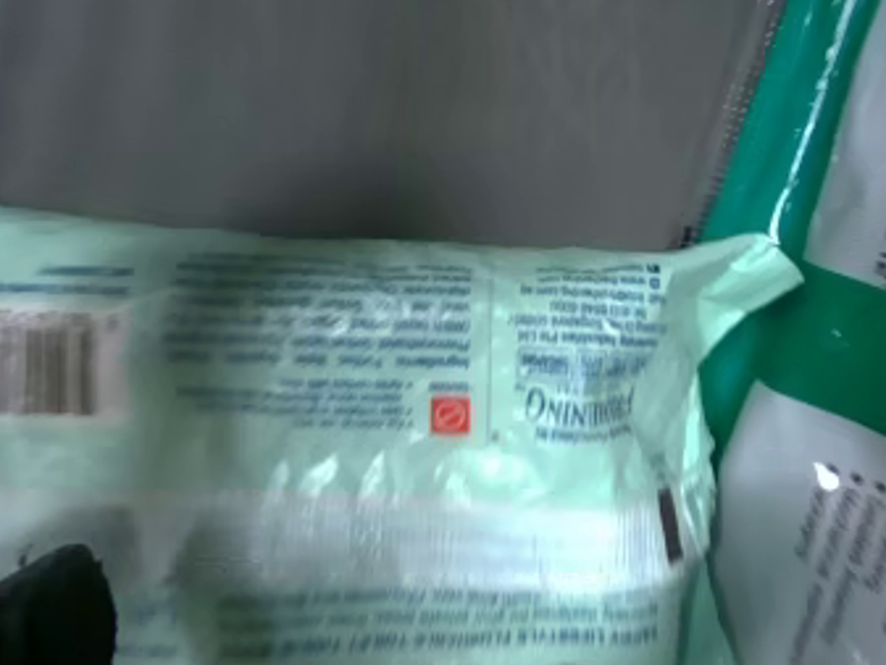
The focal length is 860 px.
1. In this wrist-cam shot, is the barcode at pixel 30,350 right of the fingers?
nope
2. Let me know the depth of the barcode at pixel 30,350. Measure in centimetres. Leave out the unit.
12.1
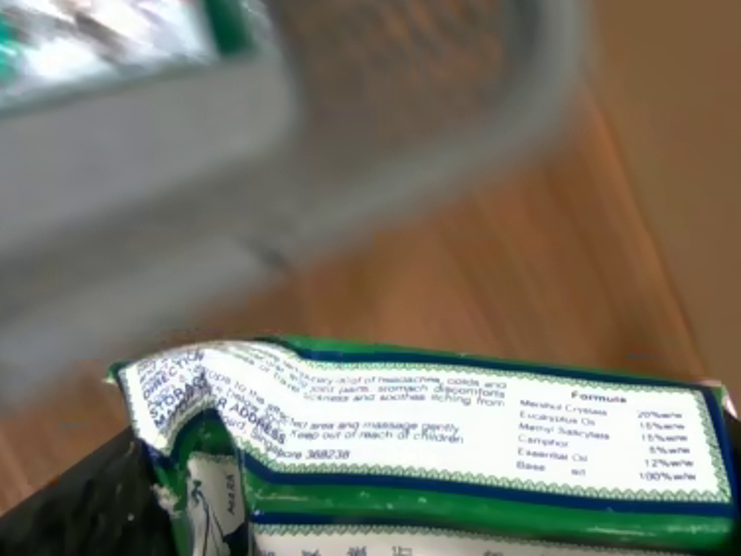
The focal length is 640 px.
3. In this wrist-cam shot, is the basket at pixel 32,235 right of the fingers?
nope
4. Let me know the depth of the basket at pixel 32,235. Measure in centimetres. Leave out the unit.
37.5
